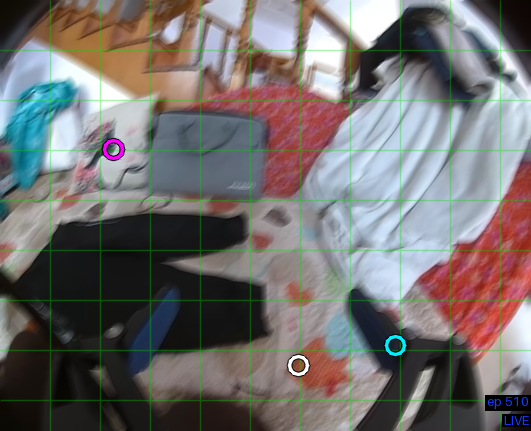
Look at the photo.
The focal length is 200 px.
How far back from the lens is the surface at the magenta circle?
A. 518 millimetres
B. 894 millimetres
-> A
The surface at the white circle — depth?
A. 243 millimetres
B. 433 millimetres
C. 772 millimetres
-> A
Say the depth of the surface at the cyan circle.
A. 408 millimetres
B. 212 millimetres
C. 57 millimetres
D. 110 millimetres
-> C
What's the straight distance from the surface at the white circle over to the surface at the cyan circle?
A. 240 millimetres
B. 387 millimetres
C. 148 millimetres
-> A
